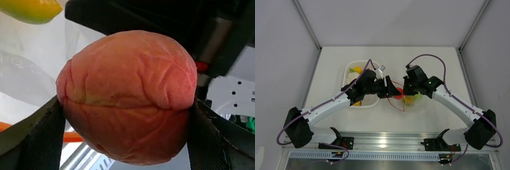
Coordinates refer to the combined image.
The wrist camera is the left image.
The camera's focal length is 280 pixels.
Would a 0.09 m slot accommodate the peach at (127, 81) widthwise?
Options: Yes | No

Yes

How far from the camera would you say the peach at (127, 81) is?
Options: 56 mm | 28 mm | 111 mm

111 mm

